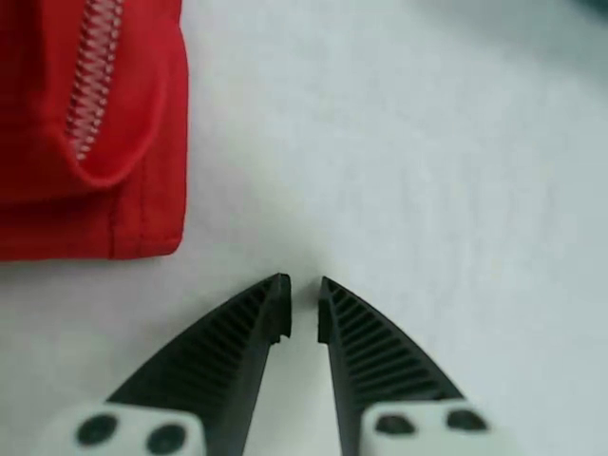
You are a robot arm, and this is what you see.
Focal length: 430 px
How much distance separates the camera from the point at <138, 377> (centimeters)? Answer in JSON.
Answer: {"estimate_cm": 8.9}
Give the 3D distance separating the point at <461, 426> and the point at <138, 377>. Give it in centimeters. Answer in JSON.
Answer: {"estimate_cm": 6.4}
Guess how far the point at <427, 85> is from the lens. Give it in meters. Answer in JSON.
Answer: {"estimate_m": 0.146}
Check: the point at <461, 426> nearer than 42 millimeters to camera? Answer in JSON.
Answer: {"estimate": false}
